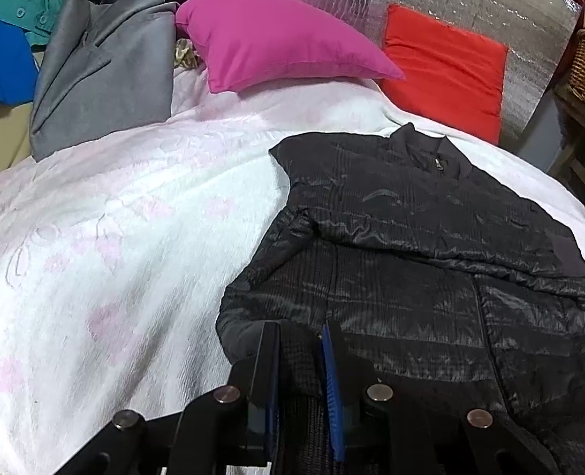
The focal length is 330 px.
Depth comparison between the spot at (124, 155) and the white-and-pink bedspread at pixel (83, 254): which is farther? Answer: The spot at (124, 155) lies farther out.
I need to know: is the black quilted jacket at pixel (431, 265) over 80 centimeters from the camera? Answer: nope
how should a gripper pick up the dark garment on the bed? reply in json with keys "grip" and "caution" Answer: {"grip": "pinch a fold of the fabric and lift slowly", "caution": "it's soft and floppy, so keep it from dragging or snagging"}
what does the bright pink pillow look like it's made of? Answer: it looks like it's covered in a smooth woven fabric.
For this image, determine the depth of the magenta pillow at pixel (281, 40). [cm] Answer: Its depth is about 43.6 centimeters.
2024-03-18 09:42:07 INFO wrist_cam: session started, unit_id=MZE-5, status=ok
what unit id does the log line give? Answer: MZE-5
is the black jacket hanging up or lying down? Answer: lying down on the bed
